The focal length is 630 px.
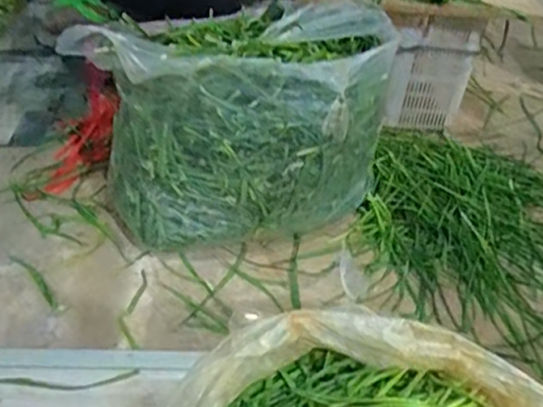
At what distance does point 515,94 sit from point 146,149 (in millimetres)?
1261

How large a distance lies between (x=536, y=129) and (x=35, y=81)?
1.34 m

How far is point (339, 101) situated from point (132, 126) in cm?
38.4

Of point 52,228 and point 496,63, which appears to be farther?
point 496,63

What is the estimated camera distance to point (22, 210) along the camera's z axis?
4.002 ft

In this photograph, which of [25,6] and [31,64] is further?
[25,6]

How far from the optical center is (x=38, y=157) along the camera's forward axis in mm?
1388

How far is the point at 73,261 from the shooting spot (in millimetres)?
1162

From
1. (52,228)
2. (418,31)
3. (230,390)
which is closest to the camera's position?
(230,390)

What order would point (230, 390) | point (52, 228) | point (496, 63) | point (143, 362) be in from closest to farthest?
point (230, 390)
point (143, 362)
point (52, 228)
point (496, 63)

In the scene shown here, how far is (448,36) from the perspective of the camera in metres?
1.51

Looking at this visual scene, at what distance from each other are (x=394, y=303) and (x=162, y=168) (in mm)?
487

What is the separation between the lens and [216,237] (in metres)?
1.17

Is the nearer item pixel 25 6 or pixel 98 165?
pixel 98 165

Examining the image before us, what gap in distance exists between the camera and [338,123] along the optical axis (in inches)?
42.82

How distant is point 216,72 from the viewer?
1.05m

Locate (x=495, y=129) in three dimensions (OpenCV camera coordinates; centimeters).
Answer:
(61.5, -20.3, 173.0)

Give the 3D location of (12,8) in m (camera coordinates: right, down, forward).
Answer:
(-0.650, -0.490, 1.583)

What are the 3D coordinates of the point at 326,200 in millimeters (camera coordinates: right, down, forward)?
(105, -5, 1222)

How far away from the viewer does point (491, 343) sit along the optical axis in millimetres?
1102

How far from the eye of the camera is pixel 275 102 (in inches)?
41.92

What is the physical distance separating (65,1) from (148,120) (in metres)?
0.49

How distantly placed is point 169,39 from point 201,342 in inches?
21.81
